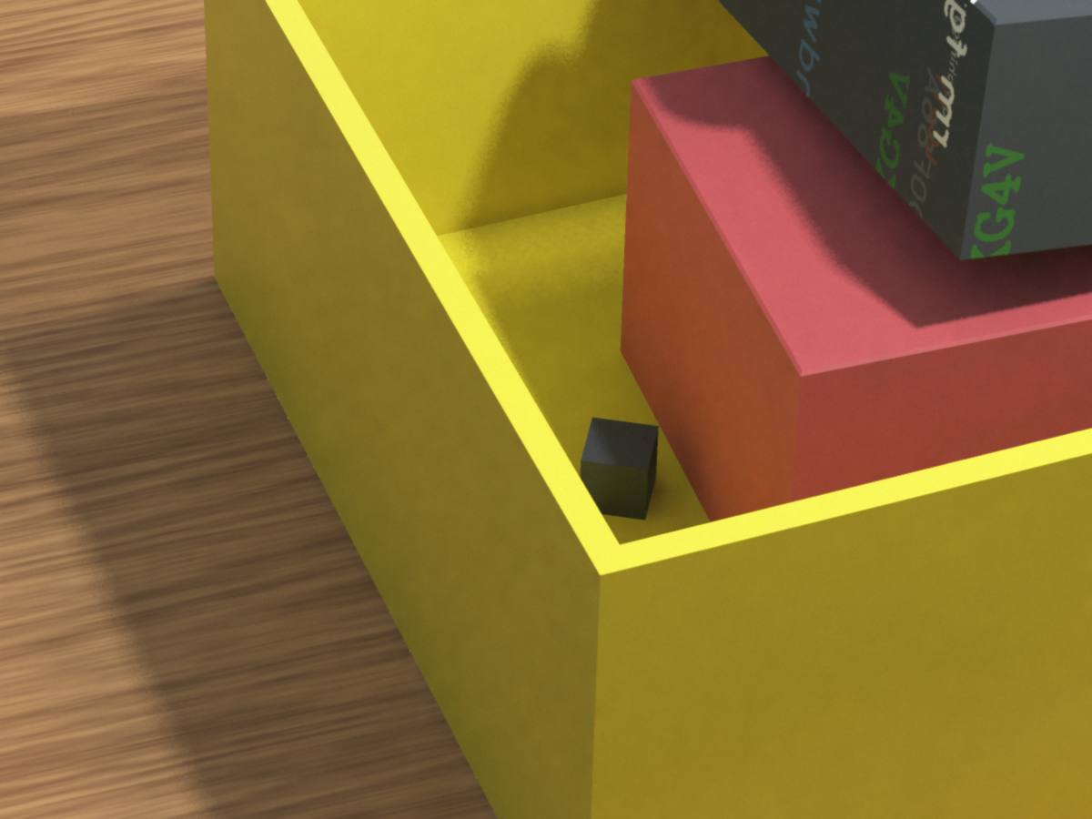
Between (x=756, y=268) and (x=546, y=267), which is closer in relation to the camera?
(x=756, y=268)

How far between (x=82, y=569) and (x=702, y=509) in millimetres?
150

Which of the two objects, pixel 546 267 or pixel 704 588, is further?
pixel 546 267

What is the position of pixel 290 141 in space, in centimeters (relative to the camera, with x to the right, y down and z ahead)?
(-6.0, -6.3, 101.4)

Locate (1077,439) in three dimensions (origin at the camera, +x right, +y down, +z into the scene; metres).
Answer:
(0.110, 0.006, 0.893)

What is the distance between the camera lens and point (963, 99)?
0.940 metres

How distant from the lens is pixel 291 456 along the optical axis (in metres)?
1.068

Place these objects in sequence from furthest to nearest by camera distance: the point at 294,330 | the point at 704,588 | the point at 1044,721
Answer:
the point at 294,330
the point at 1044,721
the point at 704,588

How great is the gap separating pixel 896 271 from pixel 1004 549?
10.6 cm

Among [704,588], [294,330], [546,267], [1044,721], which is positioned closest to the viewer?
[704,588]

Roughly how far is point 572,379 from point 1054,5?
202 mm

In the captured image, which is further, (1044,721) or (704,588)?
(1044,721)

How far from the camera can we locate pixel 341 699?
100.3 cm

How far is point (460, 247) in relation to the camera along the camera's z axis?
3.696 ft

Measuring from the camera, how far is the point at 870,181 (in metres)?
1.010

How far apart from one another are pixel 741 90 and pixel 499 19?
84 mm

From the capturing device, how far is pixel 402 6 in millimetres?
1079

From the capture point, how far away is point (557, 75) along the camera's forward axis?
1111 mm

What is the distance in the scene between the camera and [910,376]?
96.7cm

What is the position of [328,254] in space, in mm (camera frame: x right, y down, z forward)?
(-51, -36, 1005)

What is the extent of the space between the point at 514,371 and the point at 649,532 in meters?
0.146

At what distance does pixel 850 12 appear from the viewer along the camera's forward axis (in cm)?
98.7

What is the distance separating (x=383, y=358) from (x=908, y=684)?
0.148 m
